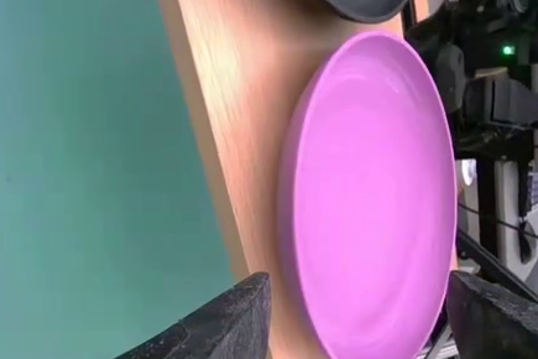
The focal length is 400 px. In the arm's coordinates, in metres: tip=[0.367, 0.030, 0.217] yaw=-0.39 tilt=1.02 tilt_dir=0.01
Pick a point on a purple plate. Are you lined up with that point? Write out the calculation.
Purple plate: at (367, 192)
Going straight down, the gripper lands at: (31, 253)
Gap right in the picture ≈ 0.127 m
Gap up in the picture ≈ 0.036 m
Picture right, in the arm's axes = (cos(yaw), sin(yaw)) = (cos(-0.39), sin(-0.39)) = (0.925, -0.380)
Picture up, in the arm's axes = (-sin(yaw), cos(yaw)) = (0.380, 0.925)
Move = gap right × picture right + gap up × picture up = 0.127 × (0.925, -0.380) + 0.036 × (0.380, 0.925) = (0.131, -0.015) m
Goal = tip + move = (0.367, 0.030) + (0.131, -0.015) = (0.498, 0.015) m
Distance to move = √(0.131² + (-0.015)²) = 0.132 m
Lined up (within 0.02 m)? 0.132 ≥ 0.02, so no
